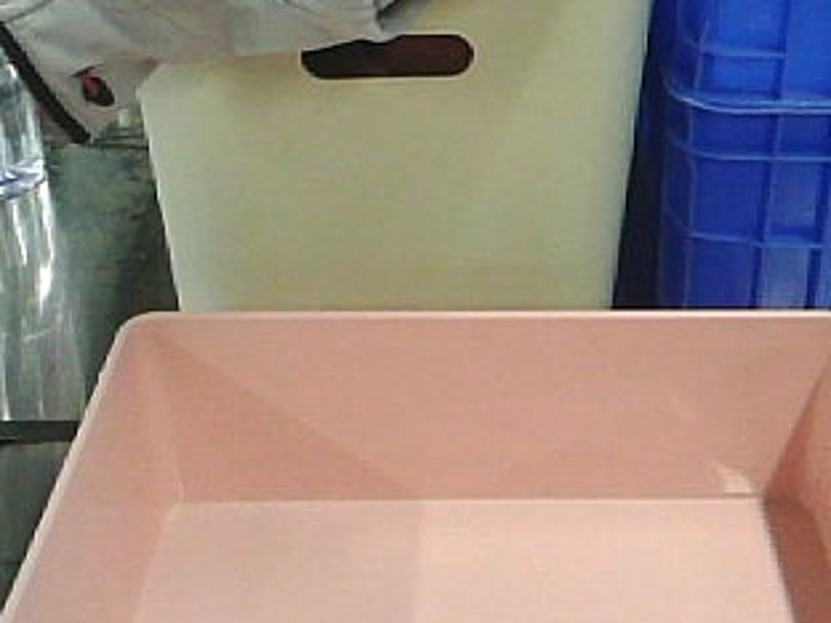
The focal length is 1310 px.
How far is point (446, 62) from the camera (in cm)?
60.2
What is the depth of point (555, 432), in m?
0.595
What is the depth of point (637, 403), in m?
0.590
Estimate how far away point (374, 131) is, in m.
0.610
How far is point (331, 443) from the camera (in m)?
0.600
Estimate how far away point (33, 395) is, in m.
0.693
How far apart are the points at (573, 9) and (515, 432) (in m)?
0.193
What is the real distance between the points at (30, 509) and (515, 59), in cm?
31.2
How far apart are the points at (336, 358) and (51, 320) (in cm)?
25.4
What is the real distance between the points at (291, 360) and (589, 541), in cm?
15.8
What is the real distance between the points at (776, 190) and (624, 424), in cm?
14.1
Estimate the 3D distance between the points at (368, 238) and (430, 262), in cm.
3.3
